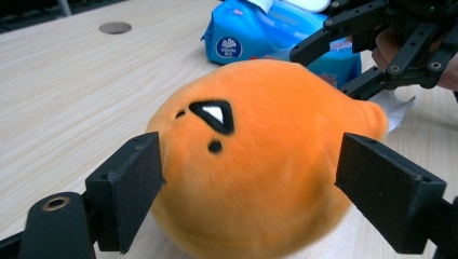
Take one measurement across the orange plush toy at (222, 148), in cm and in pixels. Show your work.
True size ≈ 11.6 cm
Edges: (155, 114), (345, 210)
Size in pixels = √((345 - 155)² + (210 - 114)²) = 213 px
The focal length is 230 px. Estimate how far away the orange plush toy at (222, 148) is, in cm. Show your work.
Depth = focal length × true size / size in pixels = 230 × 11.6 / 213 = 12.5 cm
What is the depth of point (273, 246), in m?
0.121
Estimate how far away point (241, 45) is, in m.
0.292
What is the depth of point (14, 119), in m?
0.226
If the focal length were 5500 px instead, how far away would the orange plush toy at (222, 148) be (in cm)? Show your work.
Depth = focal length × true size / size in pixels = 5500 × 11.6 / 213 = 299.5 cm
